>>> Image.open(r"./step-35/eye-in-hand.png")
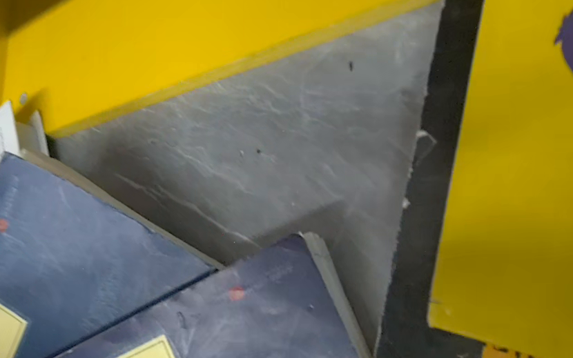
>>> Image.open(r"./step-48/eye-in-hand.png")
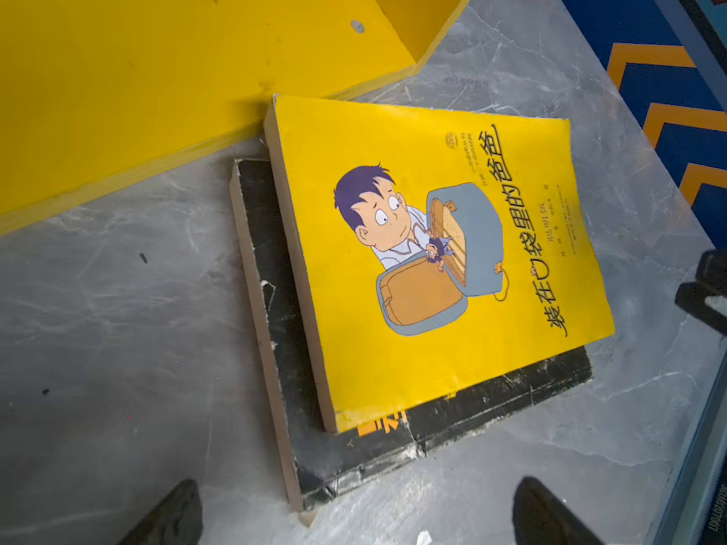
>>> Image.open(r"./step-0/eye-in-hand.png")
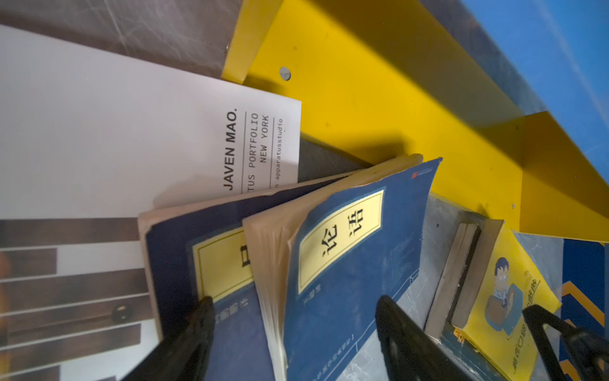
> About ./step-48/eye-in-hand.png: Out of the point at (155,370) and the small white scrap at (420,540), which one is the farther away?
That's the small white scrap at (420,540).
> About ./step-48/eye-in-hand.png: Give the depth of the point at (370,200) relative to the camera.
I'd say 7.4in.
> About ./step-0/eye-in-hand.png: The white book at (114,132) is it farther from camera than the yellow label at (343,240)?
no
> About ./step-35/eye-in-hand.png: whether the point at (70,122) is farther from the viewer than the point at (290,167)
yes
